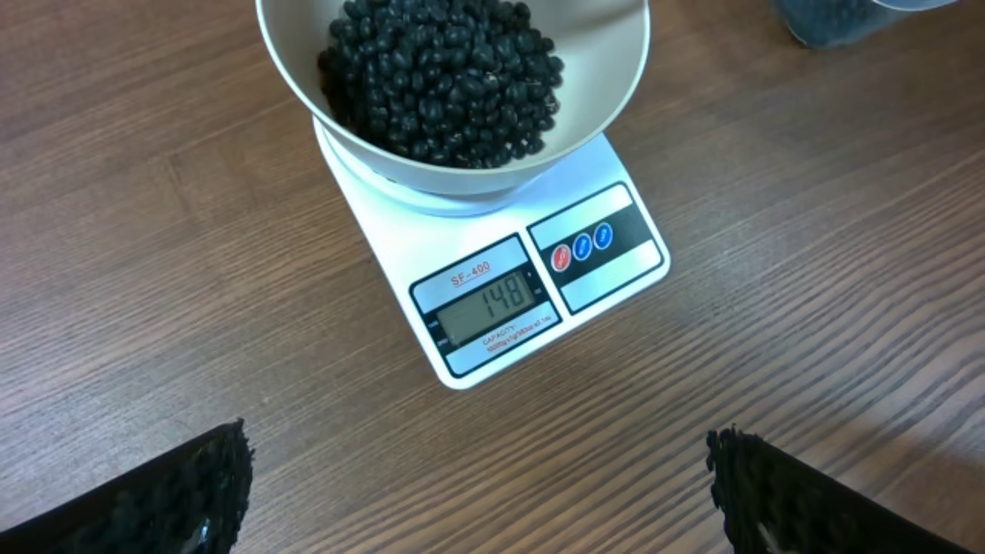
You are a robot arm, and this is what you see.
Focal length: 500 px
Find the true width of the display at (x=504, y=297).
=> about 0.8 inches
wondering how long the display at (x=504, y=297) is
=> about 2.0 inches
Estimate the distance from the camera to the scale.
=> about 10.8 inches
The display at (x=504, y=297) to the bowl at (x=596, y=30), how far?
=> about 5.8 inches
